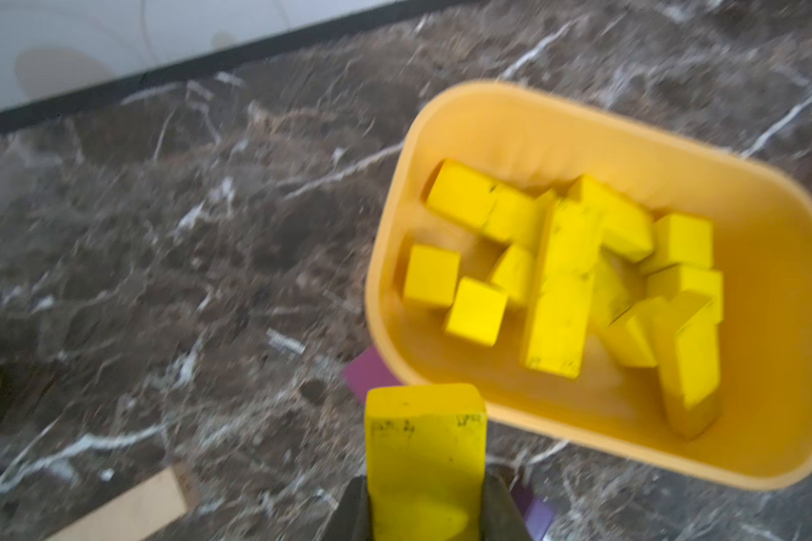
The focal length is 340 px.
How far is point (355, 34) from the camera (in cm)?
26.1
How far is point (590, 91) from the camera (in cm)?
27.0
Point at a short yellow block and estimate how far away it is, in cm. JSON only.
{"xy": [433, 266], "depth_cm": 20.0}
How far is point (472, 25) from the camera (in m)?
0.272
